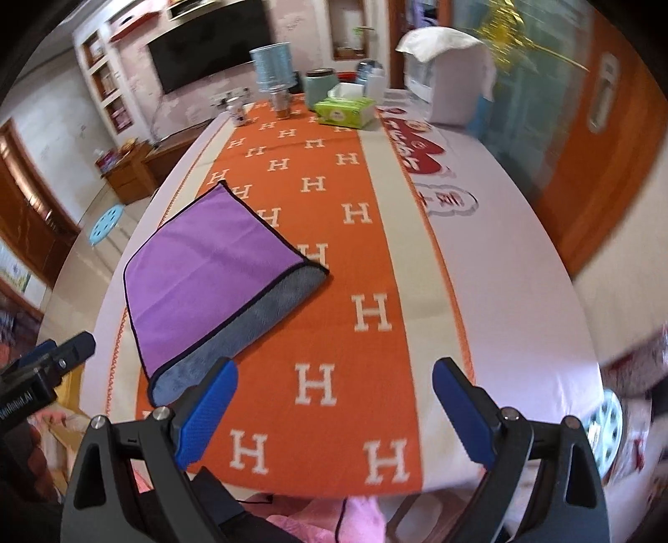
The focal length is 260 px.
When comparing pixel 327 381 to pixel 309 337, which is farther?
pixel 309 337

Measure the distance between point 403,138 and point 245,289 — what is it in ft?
1.637

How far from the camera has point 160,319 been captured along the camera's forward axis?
12.43 inches

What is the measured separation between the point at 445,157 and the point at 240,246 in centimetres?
45.9

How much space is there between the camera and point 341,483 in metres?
0.203

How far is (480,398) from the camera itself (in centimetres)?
7.5

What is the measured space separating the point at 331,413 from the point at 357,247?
0.724 feet

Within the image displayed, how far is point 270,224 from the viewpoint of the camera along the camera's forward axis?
395 mm

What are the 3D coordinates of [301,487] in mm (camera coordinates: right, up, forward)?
(-35, -206, 202)

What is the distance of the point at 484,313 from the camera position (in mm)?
285

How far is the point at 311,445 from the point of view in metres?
0.227

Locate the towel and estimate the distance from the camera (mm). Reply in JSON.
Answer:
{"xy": [213, 272], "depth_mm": 351}

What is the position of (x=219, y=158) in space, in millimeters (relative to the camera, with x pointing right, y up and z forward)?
(-303, 338, 557)

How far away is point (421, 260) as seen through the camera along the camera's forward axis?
334 mm

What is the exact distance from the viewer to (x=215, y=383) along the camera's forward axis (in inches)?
3.56

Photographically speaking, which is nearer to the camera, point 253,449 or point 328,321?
point 253,449

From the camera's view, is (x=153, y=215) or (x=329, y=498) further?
(x=153, y=215)

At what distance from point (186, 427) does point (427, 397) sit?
241mm
